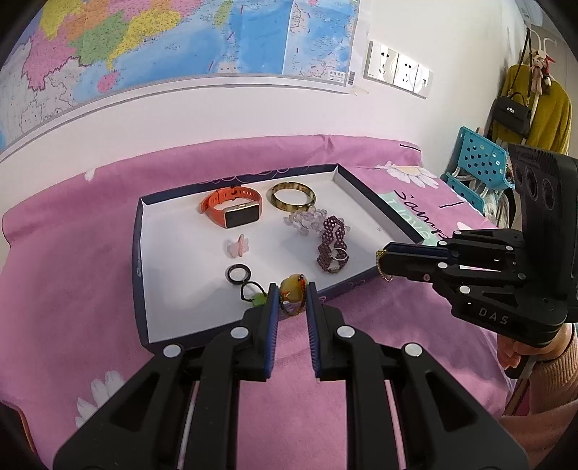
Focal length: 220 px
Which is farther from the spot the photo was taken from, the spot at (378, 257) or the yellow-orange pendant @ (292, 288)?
the spot at (378, 257)
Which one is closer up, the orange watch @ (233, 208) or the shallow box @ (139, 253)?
the shallow box
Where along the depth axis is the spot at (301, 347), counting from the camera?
approximately 16 centimeters
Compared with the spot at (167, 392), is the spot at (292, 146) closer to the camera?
no
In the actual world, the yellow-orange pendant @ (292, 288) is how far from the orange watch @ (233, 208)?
approximately 14 centimeters
